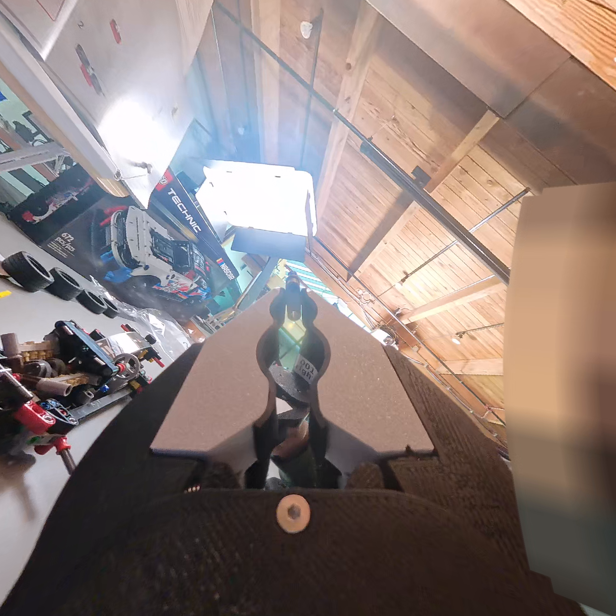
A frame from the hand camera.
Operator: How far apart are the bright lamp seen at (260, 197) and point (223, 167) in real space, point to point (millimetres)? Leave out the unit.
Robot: 108
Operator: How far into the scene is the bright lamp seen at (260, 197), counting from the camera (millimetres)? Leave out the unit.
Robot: 732
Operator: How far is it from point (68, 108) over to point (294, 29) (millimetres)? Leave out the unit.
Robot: 3868
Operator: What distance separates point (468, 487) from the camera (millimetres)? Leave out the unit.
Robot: 58
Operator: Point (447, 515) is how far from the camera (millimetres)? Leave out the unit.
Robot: 52
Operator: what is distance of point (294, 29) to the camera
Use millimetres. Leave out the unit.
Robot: 3056
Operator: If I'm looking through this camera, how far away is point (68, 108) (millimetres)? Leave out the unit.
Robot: 262
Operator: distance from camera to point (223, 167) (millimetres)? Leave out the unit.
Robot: 667
